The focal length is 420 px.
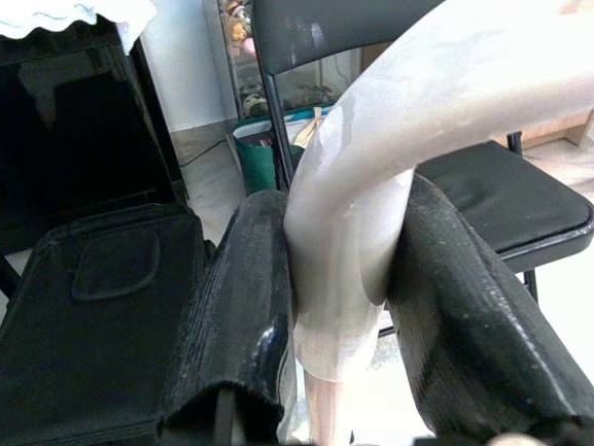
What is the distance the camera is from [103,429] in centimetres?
59.2

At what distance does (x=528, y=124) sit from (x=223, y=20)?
1.105m

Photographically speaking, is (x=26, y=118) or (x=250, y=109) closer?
(x=26, y=118)

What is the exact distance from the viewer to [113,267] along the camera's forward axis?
0.832 meters

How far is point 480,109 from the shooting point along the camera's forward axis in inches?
2.70

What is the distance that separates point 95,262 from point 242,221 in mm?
874

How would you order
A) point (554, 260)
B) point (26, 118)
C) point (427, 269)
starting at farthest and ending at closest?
point (26, 118), point (554, 260), point (427, 269)

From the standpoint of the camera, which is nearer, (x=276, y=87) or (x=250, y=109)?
(x=276, y=87)

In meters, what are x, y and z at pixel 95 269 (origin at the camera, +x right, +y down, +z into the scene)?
(-0.409, 0.094, 0.832)

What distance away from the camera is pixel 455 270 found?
0.061 metres

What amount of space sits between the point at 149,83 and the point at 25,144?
0.331 metres

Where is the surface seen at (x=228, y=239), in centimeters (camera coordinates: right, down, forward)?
(-1.2, 0.3, 7.2)

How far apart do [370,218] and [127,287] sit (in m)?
0.812

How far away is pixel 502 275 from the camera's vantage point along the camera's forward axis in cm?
6.2

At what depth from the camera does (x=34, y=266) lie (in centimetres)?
85.2

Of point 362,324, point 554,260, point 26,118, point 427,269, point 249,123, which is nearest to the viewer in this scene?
point 427,269

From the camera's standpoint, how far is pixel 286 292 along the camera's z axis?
63 millimetres

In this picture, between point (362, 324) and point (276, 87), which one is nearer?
point (362, 324)

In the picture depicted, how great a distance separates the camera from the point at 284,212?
0.076 m

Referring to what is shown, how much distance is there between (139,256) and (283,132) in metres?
0.417

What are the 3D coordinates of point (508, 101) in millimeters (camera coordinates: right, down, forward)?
(34, -20, 67)

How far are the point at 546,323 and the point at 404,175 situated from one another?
0.031 metres

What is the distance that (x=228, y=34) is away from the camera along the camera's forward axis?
1023mm
